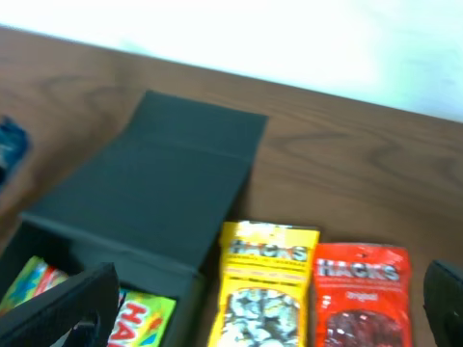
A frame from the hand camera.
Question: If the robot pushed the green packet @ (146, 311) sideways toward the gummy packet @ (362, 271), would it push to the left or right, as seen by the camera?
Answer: Right

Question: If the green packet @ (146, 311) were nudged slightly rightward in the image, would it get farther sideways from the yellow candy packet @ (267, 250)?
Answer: No

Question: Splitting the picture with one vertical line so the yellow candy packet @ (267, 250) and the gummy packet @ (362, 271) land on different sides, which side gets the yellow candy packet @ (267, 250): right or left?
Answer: Left

